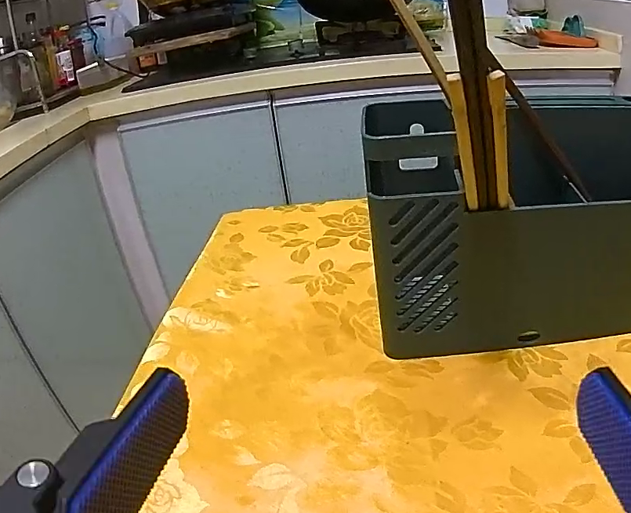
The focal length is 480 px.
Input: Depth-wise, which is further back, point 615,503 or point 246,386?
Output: Point 246,386 sits farther back.
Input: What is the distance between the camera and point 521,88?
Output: The depth is 35.5 inches.
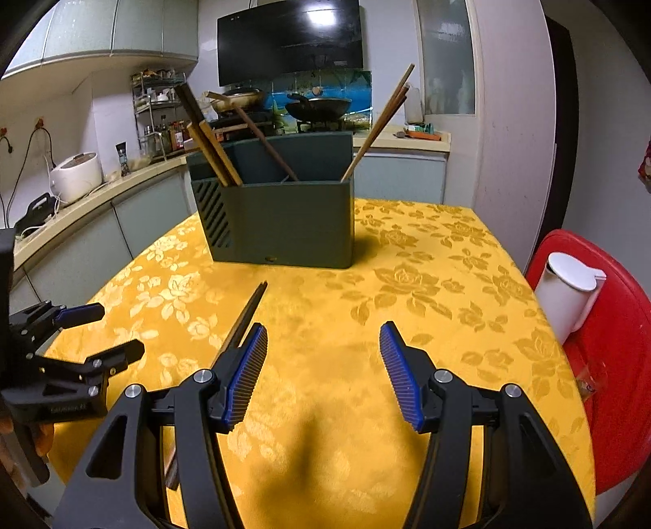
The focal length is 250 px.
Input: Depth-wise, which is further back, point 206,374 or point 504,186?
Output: Point 504,186 sits farther back.
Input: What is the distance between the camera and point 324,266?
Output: The depth is 12.8 inches.
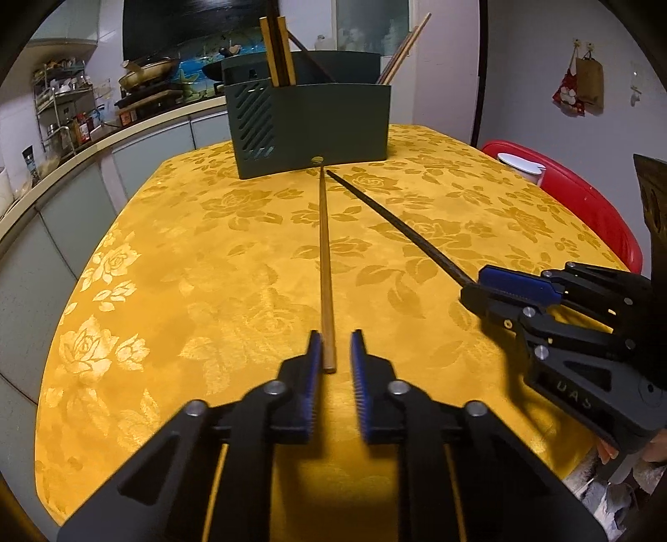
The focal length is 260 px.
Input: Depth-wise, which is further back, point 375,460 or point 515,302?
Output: Point 515,302 sits farther back.
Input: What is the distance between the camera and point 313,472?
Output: The depth is 3.3 inches.
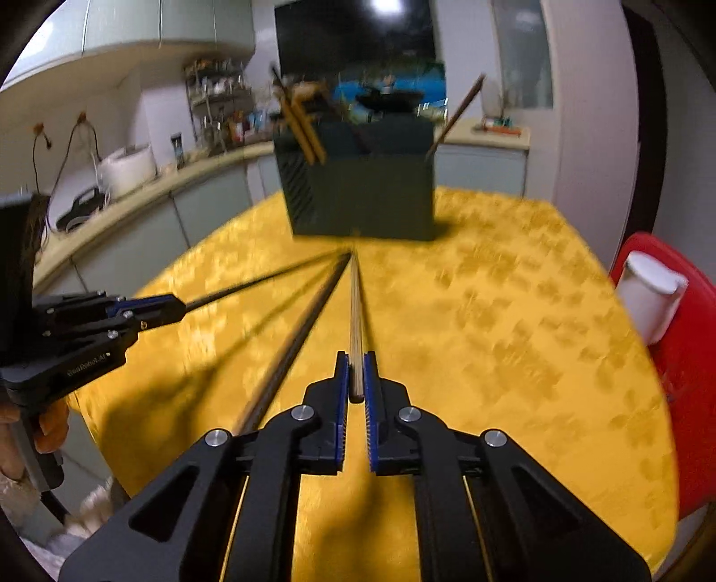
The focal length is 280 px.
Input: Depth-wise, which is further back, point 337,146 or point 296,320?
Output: Point 337,146 sits farther back.
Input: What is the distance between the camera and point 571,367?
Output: The depth is 6.7 inches.
